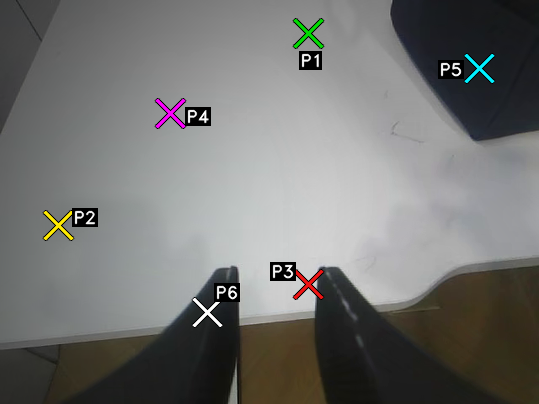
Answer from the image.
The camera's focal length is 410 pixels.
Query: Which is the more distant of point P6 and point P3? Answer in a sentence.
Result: Point P3, it's more distant.
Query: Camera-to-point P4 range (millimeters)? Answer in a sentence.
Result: Its depth is about 413 millimeters.
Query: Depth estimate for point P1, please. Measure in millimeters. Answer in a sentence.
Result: The depth is 475 millimeters.
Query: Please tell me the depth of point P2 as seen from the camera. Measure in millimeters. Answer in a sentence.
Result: It's 341 millimeters away.
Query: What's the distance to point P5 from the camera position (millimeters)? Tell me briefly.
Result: Approximately 320 millimeters.
